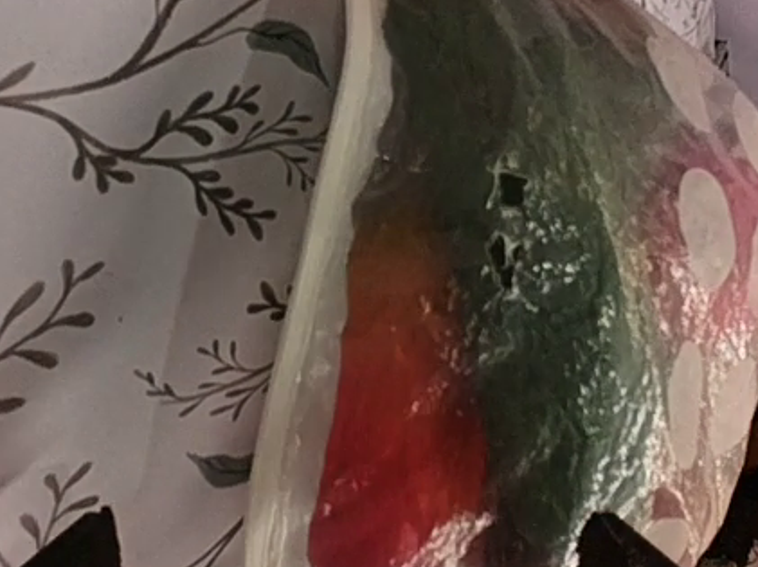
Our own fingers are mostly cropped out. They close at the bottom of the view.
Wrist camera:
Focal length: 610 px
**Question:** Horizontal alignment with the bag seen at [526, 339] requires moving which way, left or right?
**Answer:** right

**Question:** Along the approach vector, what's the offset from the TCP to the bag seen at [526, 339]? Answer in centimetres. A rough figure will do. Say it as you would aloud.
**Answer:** three centimetres

